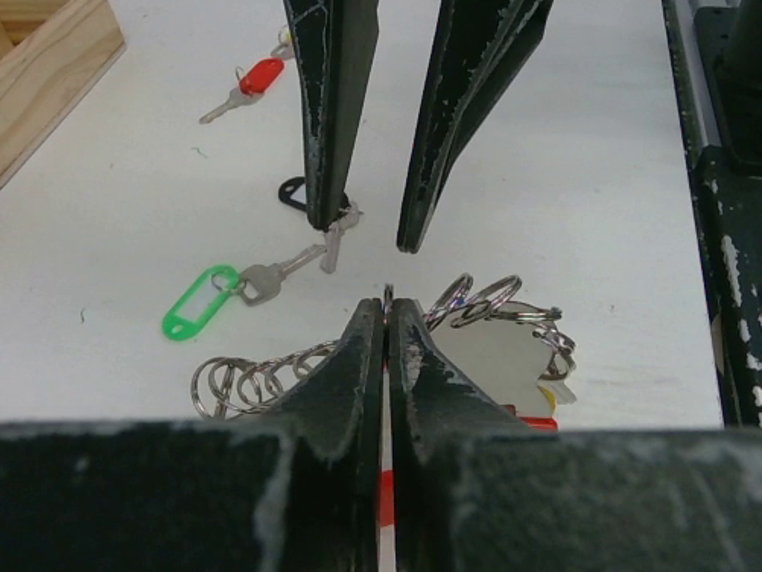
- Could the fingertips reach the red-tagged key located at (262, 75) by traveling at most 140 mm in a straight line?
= No.
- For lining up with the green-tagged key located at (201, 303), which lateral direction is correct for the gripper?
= left
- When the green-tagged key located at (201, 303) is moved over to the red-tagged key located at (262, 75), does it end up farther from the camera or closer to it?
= farther
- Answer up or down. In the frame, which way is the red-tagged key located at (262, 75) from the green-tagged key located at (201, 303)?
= up
